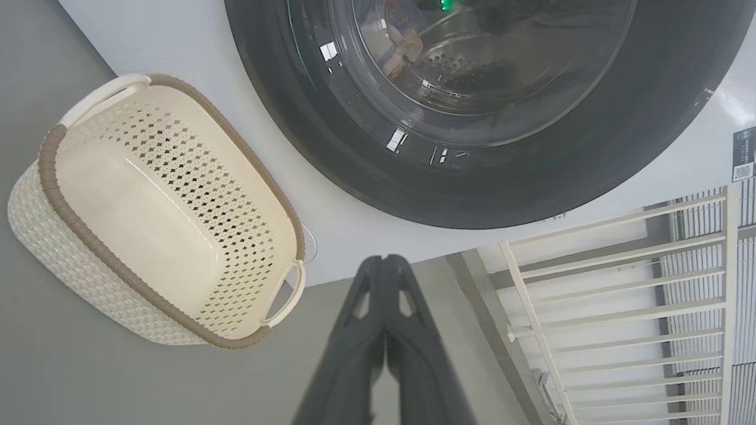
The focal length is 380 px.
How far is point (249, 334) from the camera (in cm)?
42.6
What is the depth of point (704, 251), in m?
1.503
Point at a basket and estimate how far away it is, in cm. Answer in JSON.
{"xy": [150, 214], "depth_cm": 49.3}
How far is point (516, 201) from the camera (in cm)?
43.2
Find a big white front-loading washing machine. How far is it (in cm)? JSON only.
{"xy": [486, 85], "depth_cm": 43.7}
